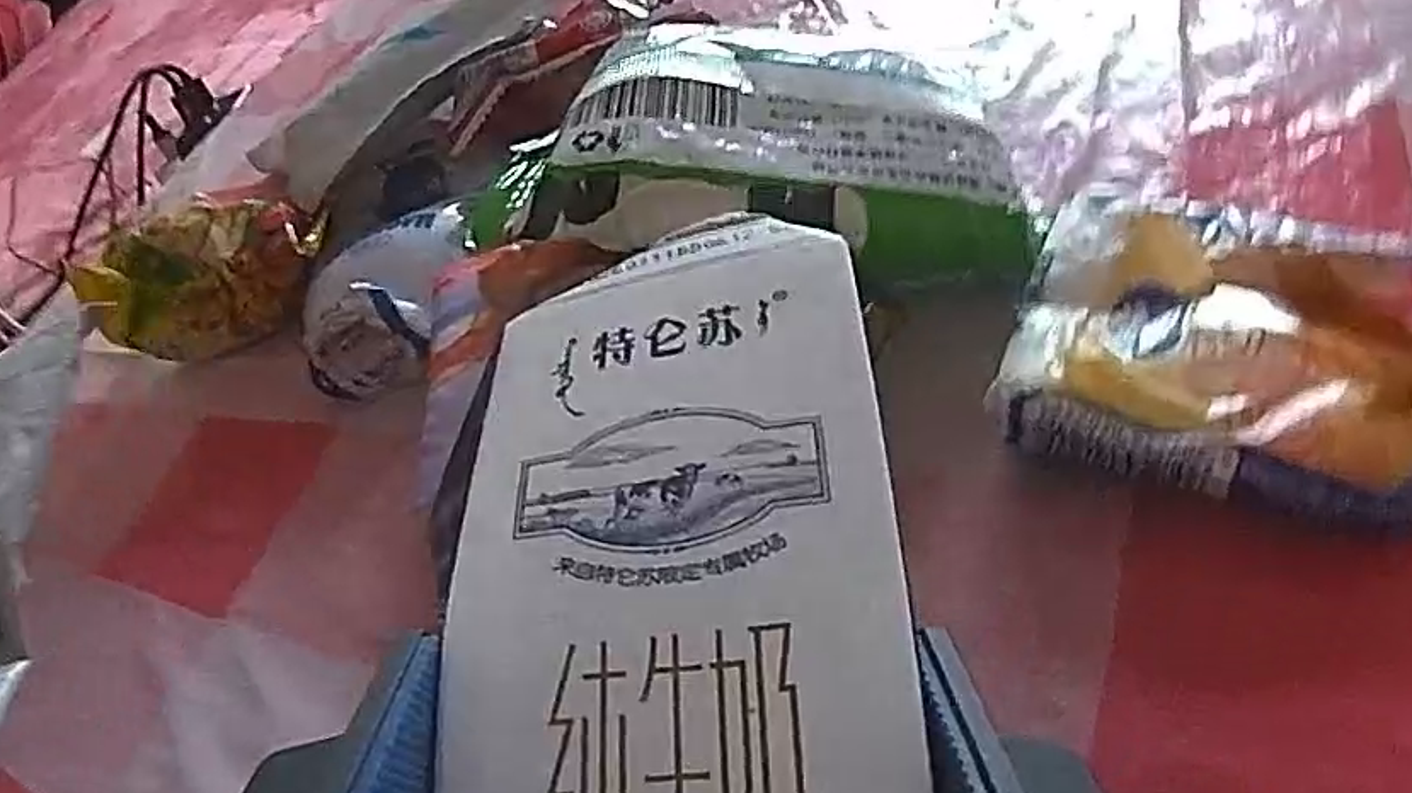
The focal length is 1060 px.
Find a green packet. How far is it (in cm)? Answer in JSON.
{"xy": [699, 121], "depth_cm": 18.2}
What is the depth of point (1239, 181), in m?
0.192
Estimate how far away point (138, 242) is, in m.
0.255
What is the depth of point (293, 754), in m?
0.092
